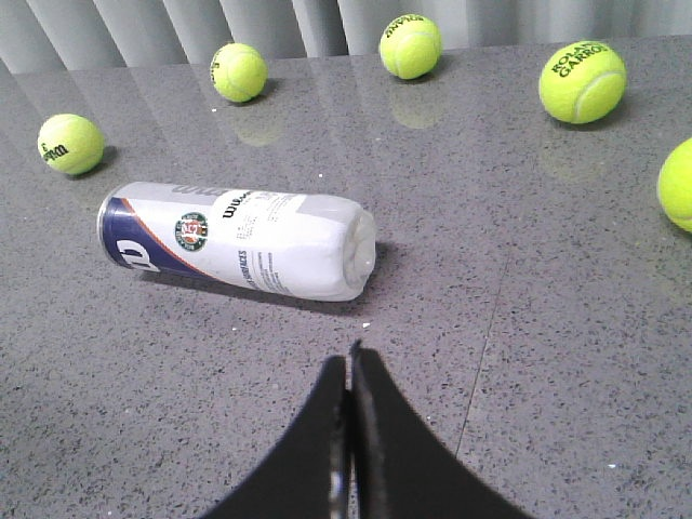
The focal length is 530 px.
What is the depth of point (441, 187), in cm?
45.8
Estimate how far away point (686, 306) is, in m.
0.317
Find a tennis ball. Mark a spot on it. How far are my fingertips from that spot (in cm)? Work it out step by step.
Where the fingertips would meet: pixel (356, 393), depth ≈ 11.7 cm
Tennis ball: pixel (582, 83), depth ≈ 43.9 cm
Ahead = object depth - fingertip depth = 43.9 - 11.7 = 32.2 cm
Right of the fingertips ≈ 19.3 cm
Down from the fingertips ≈ -16.5 cm
Straight-line distance = sqrt(ahead^2 + right^2 + down^2) = sqrt(32.2^2 + 19.3^2 + (-16.5)^2) = 41.0 cm
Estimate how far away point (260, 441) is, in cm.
31.4
